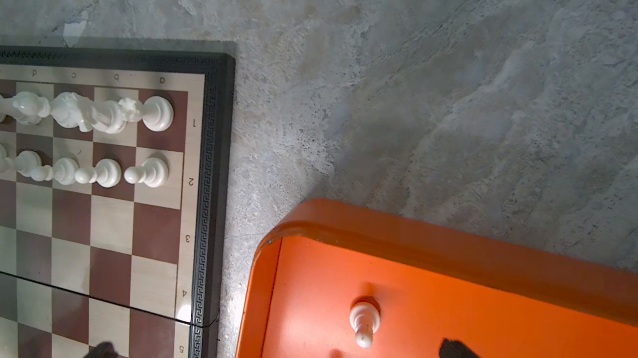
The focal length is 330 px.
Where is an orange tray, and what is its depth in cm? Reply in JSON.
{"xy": [608, 346], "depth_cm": 14.6}
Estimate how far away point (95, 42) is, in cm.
20.9
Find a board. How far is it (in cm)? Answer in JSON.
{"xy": [78, 266], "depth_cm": 20.9}
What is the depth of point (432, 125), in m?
0.160
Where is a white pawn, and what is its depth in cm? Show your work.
Pixel: (149, 173)
Edge pixels: (129, 167), (167, 175)
Span in pixels = sqrt((167 - 129)^2 + (175 - 167)^2) = 39 px
Physical span ≈ 2.1 cm
Depth = focal length * physical span / span in pixels = 330 * 2.1 / 39 = 17.8 cm
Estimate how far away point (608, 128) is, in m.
0.142
